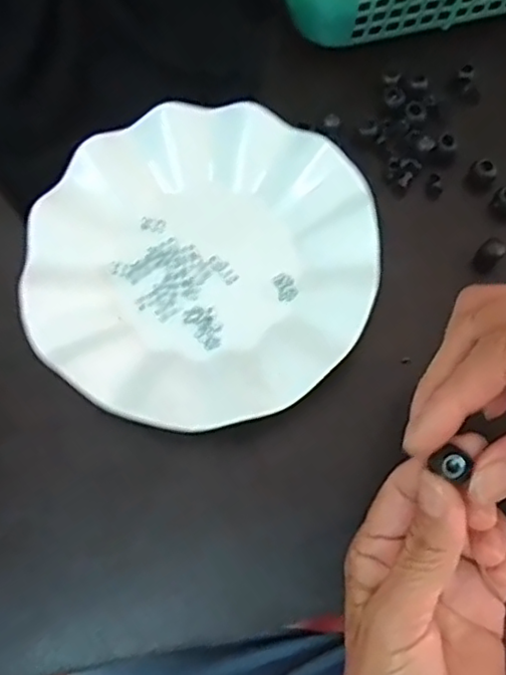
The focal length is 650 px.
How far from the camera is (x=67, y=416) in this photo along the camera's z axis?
1.118 ft

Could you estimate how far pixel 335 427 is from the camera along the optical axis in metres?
0.341

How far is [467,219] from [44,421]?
0.865ft

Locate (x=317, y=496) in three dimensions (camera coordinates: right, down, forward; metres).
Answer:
(0.034, 0.083, 0.334)

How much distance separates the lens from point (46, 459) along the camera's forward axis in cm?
34.2

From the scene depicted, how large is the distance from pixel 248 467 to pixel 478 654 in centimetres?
13.9

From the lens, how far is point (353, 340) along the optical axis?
1.096ft

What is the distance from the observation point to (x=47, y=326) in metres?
0.345

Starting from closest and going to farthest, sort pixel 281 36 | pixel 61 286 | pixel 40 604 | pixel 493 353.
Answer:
pixel 493 353 → pixel 40 604 → pixel 61 286 → pixel 281 36

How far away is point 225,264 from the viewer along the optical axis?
36.9 cm

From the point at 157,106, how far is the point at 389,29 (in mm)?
148

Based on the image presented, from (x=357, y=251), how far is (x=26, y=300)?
7.04 inches

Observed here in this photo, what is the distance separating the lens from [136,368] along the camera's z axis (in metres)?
0.346

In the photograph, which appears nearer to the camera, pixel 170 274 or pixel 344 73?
pixel 170 274

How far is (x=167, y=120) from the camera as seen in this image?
38.4 centimetres

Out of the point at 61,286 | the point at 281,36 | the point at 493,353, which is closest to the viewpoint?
the point at 493,353

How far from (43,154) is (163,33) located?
99 mm

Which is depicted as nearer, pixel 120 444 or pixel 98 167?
pixel 120 444

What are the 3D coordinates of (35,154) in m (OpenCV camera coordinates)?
(-0.123, -0.103, 0.377)

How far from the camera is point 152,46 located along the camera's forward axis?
386mm

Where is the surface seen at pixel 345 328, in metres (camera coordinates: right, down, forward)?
(0.049, -0.004, 0.338)

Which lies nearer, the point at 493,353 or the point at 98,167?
the point at 493,353

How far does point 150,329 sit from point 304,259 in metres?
0.094
